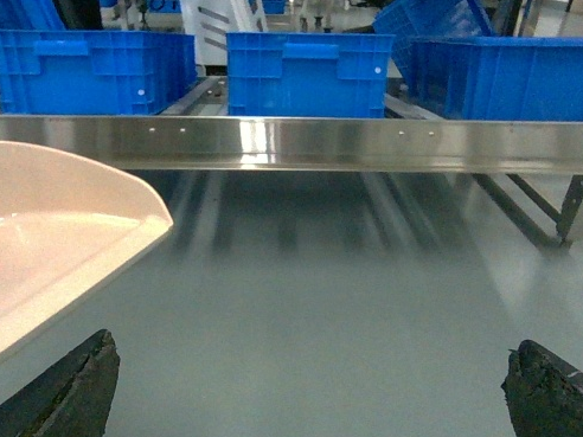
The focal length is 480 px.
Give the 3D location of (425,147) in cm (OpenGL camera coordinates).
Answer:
(26.2, 13.8, -94.9)

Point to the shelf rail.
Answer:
[270, 143]

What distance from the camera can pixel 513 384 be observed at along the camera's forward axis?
0.092m

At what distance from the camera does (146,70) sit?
0.945m

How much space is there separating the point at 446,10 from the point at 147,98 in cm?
90.6

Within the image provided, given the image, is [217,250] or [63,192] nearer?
[63,192]

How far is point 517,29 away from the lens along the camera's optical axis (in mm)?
1627

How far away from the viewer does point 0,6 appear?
1.327m

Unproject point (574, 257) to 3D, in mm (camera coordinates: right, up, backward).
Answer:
(705, -99, -1209)

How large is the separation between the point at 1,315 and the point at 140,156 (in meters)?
0.707

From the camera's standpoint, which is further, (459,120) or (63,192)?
(459,120)

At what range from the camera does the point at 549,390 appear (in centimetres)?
8.4

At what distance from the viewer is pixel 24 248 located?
296 mm

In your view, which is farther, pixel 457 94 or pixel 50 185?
pixel 457 94

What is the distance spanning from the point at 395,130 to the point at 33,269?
0.768 m

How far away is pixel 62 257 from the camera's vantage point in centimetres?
28.9

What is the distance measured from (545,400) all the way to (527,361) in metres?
0.019

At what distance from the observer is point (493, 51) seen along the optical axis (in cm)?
91.3
